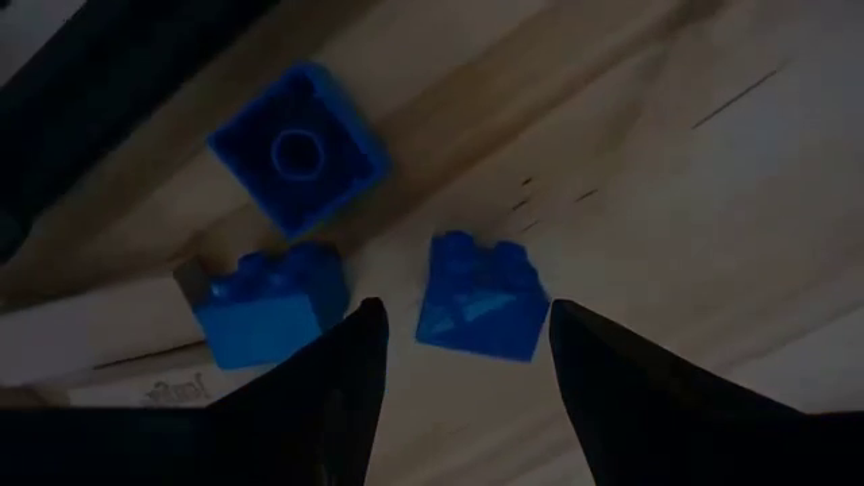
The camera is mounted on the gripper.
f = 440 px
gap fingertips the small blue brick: 0.7cm
